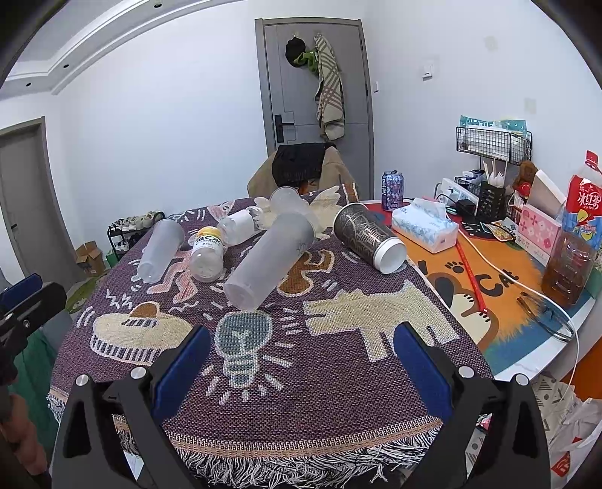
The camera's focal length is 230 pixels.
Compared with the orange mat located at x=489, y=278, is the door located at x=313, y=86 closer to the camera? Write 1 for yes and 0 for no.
0
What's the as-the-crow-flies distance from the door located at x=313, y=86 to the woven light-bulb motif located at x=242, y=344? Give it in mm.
1905 millimetres.
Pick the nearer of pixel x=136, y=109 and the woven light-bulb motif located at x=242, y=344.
The woven light-bulb motif located at x=242, y=344.
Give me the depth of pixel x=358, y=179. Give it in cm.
195.3 centimetres.
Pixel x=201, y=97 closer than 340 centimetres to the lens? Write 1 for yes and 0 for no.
1
